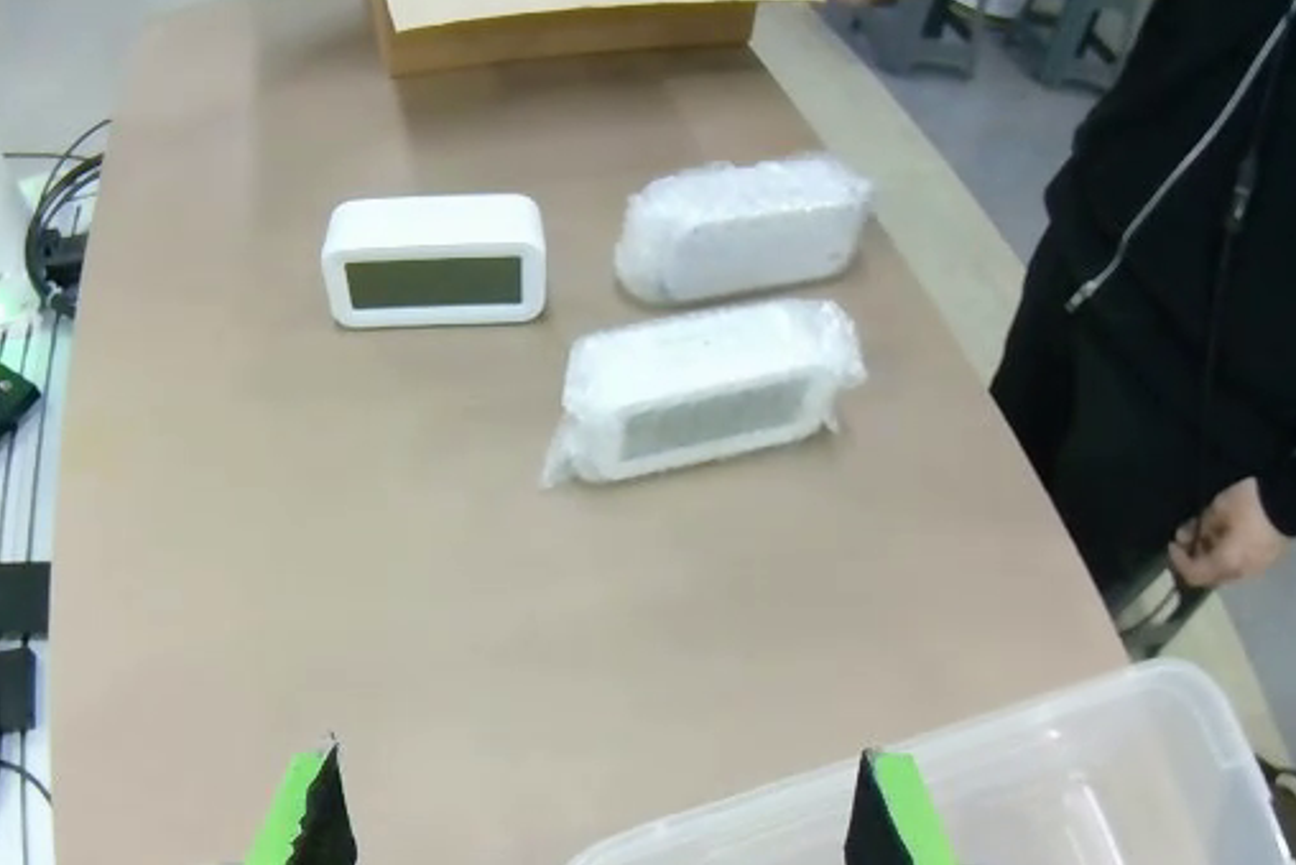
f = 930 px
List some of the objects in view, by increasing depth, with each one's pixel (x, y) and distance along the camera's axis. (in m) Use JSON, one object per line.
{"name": "bubble wrapped white box", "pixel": [677, 391], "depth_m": 0.463}
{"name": "white digital clock", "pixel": [463, 258], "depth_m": 0.537}
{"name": "bubble wrapped white box", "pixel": [715, 230], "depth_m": 0.541}

